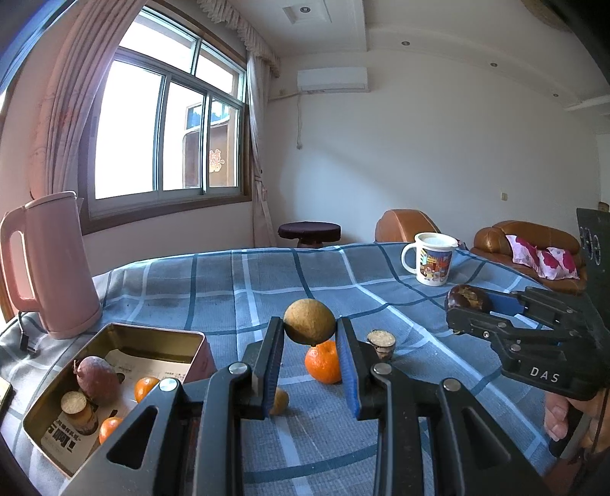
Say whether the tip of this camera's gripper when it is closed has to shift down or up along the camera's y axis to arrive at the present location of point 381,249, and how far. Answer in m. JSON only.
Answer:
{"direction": "up", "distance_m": 0.066}

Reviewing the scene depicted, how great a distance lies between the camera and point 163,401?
5.3 cm

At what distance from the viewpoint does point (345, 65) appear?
1.984 m

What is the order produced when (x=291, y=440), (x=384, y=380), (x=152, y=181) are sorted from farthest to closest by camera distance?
(x=152, y=181) > (x=291, y=440) > (x=384, y=380)

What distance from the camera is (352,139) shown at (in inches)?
89.96

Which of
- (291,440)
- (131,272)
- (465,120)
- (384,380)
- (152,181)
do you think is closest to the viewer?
(384,380)

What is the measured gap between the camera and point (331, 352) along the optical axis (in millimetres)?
215

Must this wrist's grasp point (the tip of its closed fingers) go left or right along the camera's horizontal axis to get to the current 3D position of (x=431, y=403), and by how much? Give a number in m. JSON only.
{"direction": "right", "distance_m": 0.041}

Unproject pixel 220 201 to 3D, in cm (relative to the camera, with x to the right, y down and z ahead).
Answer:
(-75.2, -53.5, 188.6)

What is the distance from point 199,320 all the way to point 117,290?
0.700ft

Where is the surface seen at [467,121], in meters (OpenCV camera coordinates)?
(1.843, -1.619, 1.846)

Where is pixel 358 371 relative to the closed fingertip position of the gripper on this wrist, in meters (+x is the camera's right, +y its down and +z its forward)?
(0.018, 0.003, -0.056)

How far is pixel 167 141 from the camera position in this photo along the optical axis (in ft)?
4.180

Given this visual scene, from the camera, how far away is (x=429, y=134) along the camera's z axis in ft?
6.687

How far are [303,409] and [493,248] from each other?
8.243 ft

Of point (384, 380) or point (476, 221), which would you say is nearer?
point (384, 380)

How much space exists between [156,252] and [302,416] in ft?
4.629

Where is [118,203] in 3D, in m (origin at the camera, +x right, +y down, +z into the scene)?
(-1.028, -0.324, 0.940)

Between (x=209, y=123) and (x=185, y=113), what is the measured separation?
0.259 m

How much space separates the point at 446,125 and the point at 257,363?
290.6cm

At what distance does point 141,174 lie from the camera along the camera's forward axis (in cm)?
112.1

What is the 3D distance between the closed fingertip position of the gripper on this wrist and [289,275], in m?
0.319

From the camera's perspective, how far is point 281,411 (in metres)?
0.173

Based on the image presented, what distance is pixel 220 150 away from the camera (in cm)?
196.9

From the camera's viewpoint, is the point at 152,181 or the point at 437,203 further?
the point at 437,203

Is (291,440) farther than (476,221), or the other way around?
(476,221)

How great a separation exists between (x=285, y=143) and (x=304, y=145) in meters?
0.235
